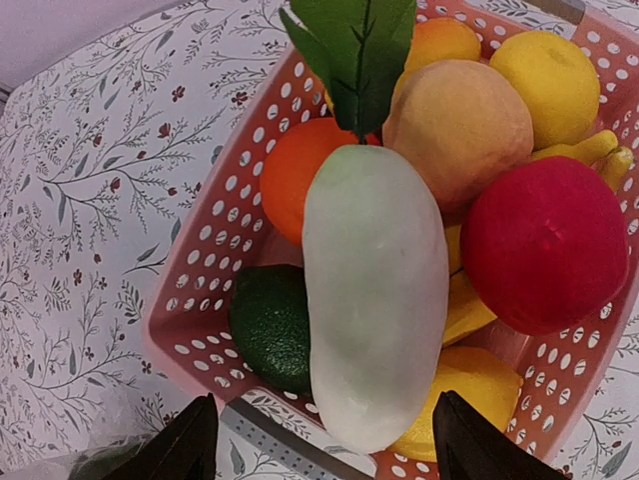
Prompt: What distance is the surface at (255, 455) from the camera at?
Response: 8.6in

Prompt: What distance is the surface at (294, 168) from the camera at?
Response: 6.5in

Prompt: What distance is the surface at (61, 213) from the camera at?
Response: 12.3in

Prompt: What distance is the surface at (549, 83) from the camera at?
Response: 5.5in

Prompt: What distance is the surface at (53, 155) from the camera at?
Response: 13.2in

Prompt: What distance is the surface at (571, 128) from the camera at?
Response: 5.7in

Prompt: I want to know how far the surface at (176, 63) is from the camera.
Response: 11.7in

